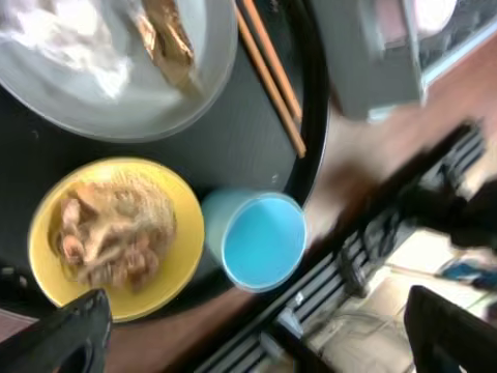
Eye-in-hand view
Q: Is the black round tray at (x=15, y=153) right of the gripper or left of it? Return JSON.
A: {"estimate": "left"}
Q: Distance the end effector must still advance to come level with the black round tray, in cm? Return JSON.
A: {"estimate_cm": 15.3}
